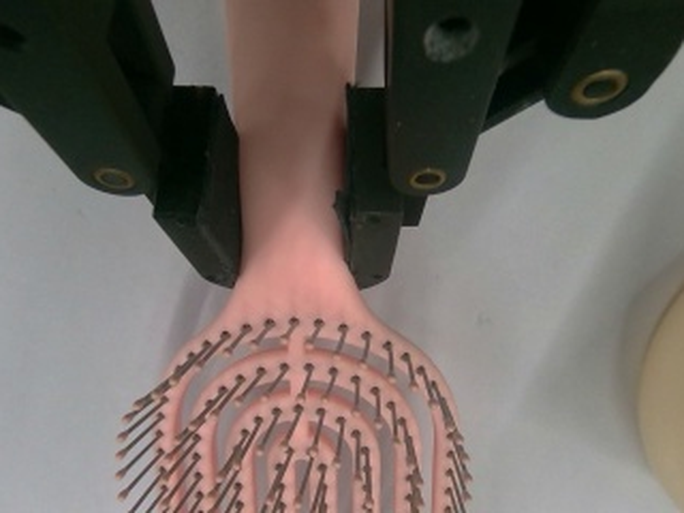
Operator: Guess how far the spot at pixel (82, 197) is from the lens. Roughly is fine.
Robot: About 126 mm
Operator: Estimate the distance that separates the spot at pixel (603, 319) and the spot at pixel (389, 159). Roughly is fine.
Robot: About 104 mm
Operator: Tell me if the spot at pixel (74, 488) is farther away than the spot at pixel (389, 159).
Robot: Yes
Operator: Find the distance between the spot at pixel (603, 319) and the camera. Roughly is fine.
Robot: About 137 mm
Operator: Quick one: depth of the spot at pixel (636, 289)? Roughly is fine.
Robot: About 135 mm
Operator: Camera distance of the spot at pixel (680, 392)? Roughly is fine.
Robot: About 119 mm
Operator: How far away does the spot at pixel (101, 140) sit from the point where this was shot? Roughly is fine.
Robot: About 64 mm
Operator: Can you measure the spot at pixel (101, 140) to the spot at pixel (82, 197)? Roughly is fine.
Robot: About 73 mm
